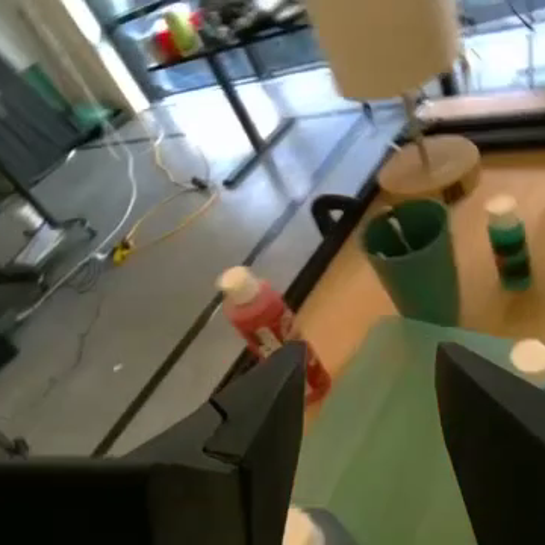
lateral move to align with the green cup:
Right by 0.068 metres
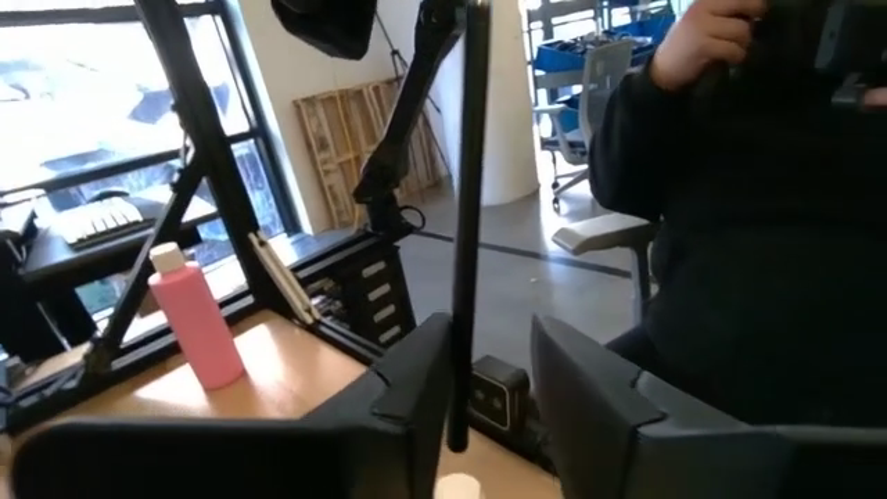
lateral move to align with the pink bottle:
Left by 0.281 metres
